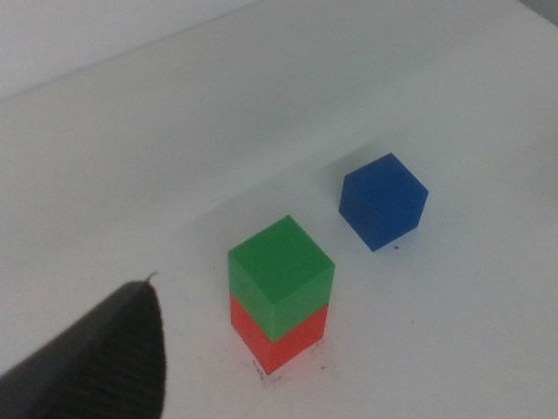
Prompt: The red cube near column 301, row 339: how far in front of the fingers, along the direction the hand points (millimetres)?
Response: The red cube near column 301, row 339: 292 mm.

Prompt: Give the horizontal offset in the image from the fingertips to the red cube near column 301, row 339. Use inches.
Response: I'd say 1.4 in left.

